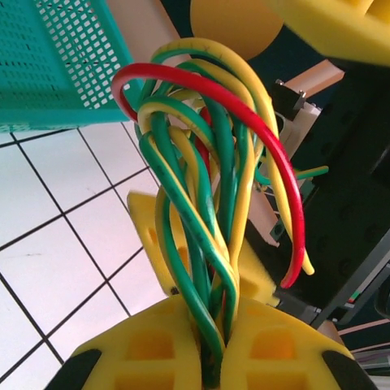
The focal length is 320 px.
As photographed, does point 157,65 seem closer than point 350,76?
Yes

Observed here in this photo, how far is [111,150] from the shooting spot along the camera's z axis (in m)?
0.510

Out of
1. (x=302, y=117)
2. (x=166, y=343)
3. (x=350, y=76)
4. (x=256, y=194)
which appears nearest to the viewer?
(x=166, y=343)

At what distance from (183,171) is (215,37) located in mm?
598

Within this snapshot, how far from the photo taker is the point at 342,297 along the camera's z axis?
0.398 ft

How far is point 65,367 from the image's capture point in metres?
0.061

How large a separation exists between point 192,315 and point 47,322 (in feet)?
1.055

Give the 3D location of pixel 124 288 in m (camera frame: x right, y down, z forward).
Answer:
(-0.093, 0.125, 0.430)

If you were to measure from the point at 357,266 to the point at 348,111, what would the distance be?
0.069 meters

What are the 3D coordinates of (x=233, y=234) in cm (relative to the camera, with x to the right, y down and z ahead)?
(0.9, 0.9, 7.6)

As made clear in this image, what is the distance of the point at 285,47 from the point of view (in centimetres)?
55.7

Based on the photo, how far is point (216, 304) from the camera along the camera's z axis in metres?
0.075

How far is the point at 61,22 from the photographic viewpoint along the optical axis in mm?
467

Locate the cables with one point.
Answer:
(208, 163)

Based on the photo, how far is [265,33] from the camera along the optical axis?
0.560 m

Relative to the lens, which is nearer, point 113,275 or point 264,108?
point 264,108

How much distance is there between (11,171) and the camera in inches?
14.37

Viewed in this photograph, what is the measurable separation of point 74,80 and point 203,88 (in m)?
0.467
